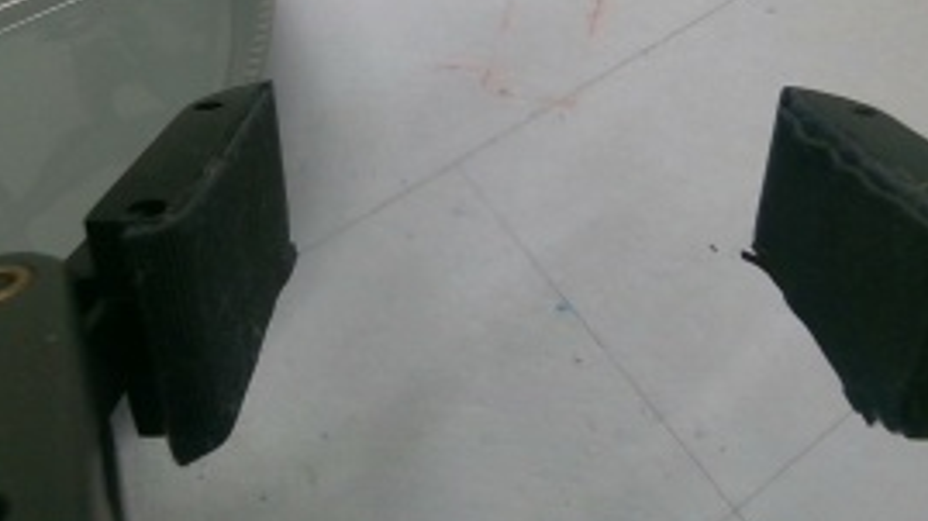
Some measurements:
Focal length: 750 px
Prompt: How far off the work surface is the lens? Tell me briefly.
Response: It's 0.15m up.

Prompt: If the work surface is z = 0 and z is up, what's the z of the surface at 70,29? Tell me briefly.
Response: It's 0.00m up.

